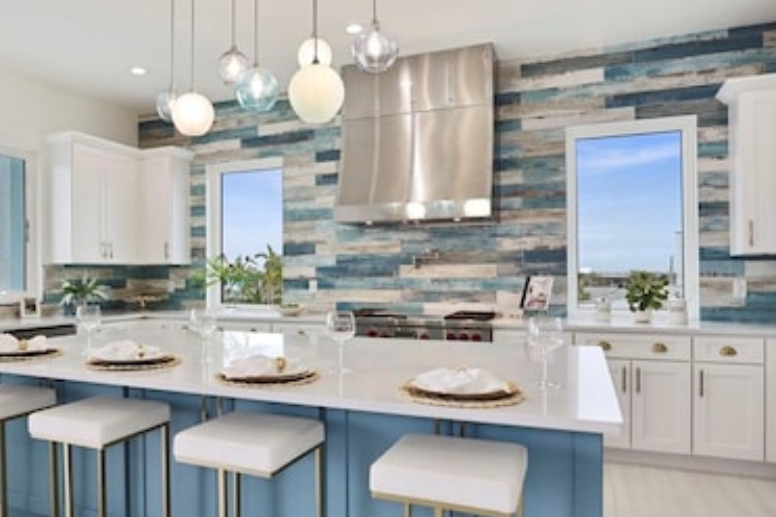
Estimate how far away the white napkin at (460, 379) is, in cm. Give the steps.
Edges: (410, 383), (508, 383)
True size ≈ 27.1 cm
Apparent size = 508 - 410 = 98 px
Focal length ≈ 630 px
Distance from the camera = focal length × true size / apparent size = 630 × 27.1 / 98 = 174.2 cm
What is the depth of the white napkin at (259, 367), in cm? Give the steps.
Edges: (221, 370), (297, 369)
True size ≈ 23.8 cm
Apparent size = √((297 - 221)² + (370 - 369)²) = 76 px
Distance from the camera = focal length × true size / apparent size = 630 × 23.8 / 76 = 197.3 cm
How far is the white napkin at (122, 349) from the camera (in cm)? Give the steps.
Edges: (89, 352), (167, 352)
True size ≈ 28.9 cm
Apparent size = 167 - 89 = 78 px
Distance from the camera = focal length × true size / apparent size = 630 × 28.9 / 78 = 233.4 cm
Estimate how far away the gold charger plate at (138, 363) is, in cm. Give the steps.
Edges: (87, 366), (179, 360)
True size ≈ 33.2 cm
Apparent size = √((179 - 87)² + (366 - 360)²) = 92 px
Distance from the camera = focal length × true size / apparent size = 630 × 33.2 / 92 = 227.3 cm
